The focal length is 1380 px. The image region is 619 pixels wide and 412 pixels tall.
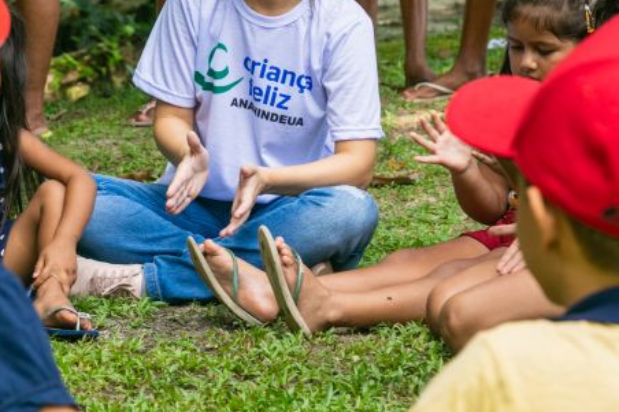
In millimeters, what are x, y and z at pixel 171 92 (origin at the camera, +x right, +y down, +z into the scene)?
(-403, -333, 4008)

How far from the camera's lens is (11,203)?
3.90 m

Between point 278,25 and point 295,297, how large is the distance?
0.89 meters

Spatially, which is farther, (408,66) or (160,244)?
(408,66)

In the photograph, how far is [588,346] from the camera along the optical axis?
1.59 m

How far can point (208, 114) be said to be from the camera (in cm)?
401

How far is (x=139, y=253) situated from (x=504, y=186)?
107 centimetres

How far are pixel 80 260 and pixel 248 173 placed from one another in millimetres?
662

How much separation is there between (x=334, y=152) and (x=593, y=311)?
2.37 meters

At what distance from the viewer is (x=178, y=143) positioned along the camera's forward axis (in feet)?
12.8

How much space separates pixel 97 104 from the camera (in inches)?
253

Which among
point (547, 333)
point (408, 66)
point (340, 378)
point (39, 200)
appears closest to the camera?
point (547, 333)

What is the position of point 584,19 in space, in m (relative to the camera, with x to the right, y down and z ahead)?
(0.73, -0.50, 3.69)

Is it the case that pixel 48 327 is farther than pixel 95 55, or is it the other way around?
pixel 95 55

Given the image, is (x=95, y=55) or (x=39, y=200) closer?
(x=39, y=200)

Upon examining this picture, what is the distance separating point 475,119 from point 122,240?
228cm

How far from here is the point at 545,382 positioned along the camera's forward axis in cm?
156

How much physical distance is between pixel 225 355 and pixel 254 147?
2.63 feet

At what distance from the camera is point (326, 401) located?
121 inches

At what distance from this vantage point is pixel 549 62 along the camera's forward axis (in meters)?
3.65

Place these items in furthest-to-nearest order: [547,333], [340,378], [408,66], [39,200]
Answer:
[408,66]
[39,200]
[340,378]
[547,333]

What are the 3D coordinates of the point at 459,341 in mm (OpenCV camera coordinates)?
(357, 323, 3308)

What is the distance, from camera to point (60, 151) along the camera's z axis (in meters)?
5.49
